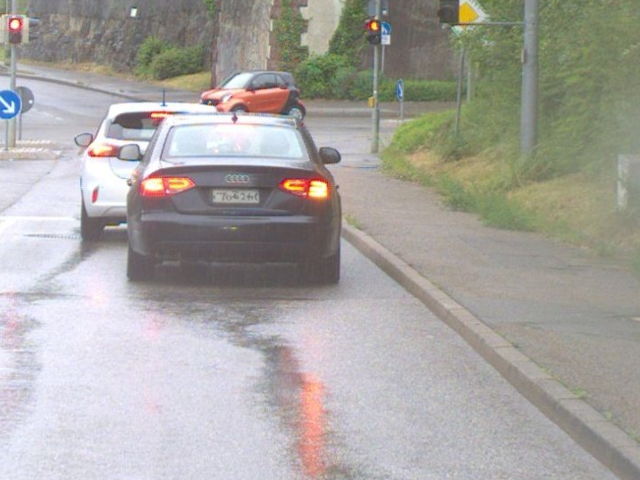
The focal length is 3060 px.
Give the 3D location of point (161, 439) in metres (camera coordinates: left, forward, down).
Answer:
(0.74, 14.23, 0.92)

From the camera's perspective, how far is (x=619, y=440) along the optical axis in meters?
13.6

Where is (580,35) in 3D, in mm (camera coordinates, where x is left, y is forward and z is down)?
(-3705, 43614, -2894)

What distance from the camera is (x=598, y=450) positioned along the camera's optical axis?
13712 millimetres

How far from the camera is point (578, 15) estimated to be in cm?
4410

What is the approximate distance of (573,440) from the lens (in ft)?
47.3

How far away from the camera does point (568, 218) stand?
33663 mm

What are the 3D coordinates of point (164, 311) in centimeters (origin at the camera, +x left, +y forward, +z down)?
(111, 2187, 51)

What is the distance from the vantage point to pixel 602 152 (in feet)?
130

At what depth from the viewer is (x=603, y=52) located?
3925cm

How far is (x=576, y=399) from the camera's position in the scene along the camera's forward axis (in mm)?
15279

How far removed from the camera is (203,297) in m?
24.6
